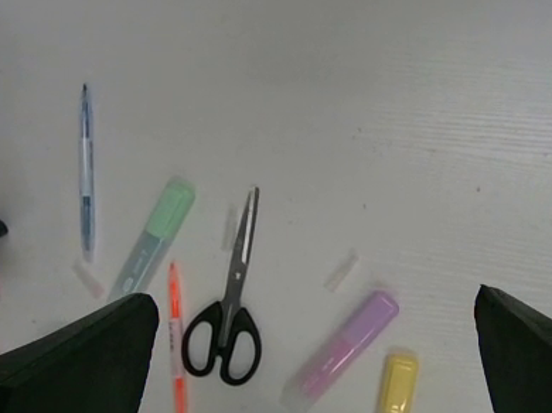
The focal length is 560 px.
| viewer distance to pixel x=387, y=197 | 43 centimetres |
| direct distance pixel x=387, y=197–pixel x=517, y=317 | 32 centimetres |
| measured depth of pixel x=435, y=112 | 42 centimetres |
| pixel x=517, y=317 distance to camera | 11 centimetres |
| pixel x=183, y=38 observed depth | 47 centimetres |
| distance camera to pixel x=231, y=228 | 45 centimetres |
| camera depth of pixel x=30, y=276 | 49 centimetres |
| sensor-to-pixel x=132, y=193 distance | 47 centimetres |
